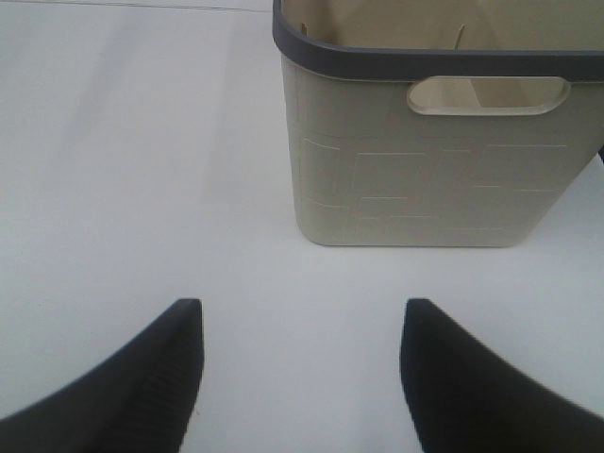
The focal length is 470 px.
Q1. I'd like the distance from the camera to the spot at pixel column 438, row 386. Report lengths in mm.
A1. Approx. 95 millimeters.

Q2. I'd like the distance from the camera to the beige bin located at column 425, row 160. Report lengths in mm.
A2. Approx. 282 millimeters.

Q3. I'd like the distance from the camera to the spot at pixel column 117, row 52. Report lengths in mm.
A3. Approx. 531 millimeters.

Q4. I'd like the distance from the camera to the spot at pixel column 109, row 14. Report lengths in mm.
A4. Approx. 582 millimeters.

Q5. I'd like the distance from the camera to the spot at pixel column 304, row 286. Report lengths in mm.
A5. Approx. 349 millimeters.

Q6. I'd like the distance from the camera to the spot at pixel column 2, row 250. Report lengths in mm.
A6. Approx. 362 millimeters.

